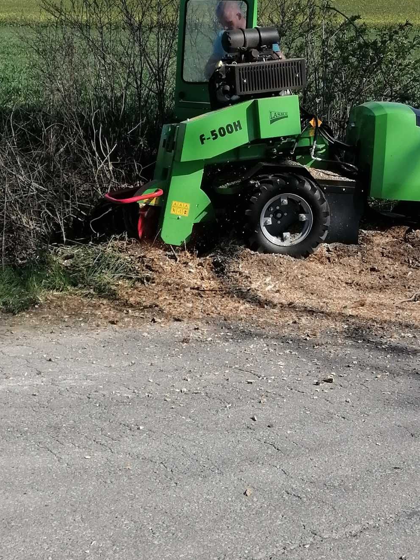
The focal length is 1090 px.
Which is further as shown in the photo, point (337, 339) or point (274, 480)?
point (337, 339)

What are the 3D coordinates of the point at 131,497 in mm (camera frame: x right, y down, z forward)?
(-358, 990, 5006)

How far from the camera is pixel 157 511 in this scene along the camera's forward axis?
4.88 meters

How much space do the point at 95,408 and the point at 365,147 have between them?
5363 millimetres

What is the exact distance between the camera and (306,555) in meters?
4.59

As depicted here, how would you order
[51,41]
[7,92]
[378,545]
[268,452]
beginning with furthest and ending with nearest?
[7,92] > [51,41] > [268,452] > [378,545]

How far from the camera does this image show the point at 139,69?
12.4 meters

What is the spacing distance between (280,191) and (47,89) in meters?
3.66

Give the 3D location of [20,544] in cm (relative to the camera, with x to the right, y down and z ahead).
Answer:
(-78, 109, 450)

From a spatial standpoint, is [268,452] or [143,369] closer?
[268,452]

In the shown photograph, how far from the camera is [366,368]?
7152 millimetres

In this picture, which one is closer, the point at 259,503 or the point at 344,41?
the point at 259,503

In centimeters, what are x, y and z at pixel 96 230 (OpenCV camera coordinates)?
(-106, -46, 1008)

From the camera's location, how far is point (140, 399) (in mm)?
6327

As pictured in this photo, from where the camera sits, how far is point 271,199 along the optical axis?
31.7 feet

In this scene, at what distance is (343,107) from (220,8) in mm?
3814

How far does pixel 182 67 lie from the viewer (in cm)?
1053

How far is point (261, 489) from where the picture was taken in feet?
17.0

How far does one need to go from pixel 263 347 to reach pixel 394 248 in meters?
3.26

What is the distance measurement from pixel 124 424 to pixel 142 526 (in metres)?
1.22

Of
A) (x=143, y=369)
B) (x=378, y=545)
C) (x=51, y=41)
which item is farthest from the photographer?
(x=51, y=41)

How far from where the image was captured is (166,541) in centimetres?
461

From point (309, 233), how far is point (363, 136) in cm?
139
